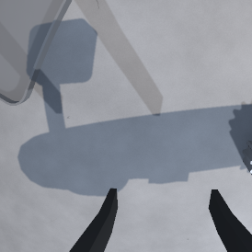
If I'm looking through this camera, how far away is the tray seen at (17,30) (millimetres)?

163 millimetres

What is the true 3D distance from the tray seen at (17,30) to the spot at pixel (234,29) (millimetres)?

176 millimetres

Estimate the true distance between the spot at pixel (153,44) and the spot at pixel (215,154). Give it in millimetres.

108 millimetres

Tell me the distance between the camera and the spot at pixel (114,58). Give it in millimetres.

166 millimetres

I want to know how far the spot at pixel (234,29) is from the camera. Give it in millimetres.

145 millimetres

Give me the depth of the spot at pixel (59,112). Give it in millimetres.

188 millimetres

